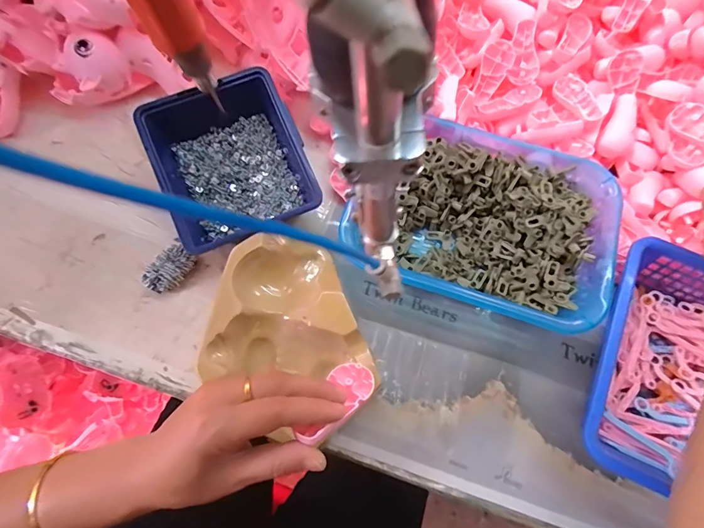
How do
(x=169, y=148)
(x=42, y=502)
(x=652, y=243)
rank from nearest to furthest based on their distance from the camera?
(x=42, y=502)
(x=652, y=243)
(x=169, y=148)

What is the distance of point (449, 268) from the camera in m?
0.392

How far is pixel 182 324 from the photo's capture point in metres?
0.393

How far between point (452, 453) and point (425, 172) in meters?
0.275

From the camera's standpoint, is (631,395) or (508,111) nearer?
(631,395)

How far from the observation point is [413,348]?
1.266 feet

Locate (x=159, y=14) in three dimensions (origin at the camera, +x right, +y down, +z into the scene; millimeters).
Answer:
(-105, -137, 205)

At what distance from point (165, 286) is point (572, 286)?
1.346 feet

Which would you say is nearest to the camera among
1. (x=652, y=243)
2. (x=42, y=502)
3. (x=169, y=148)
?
(x=42, y=502)

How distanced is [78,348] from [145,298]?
0.264 ft

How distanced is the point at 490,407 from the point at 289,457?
0.219 metres

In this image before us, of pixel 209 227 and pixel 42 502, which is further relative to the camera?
pixel 209 227

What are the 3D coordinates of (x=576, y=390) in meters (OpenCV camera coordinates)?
(0.220, 0.124, 0.370)

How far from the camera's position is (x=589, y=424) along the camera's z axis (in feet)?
1.015

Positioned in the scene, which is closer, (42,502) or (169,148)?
(42,502)

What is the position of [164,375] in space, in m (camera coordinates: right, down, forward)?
(-0.191, 0.114, 0.381)

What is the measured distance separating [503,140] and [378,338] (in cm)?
25.3

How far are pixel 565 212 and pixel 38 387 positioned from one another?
0.854 metres

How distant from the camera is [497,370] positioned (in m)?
0.377

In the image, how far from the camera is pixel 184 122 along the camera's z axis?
40.2 cm

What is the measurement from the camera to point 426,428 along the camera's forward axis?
0.364 metres

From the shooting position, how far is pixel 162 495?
0.768 ft

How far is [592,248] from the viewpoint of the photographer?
372 mm
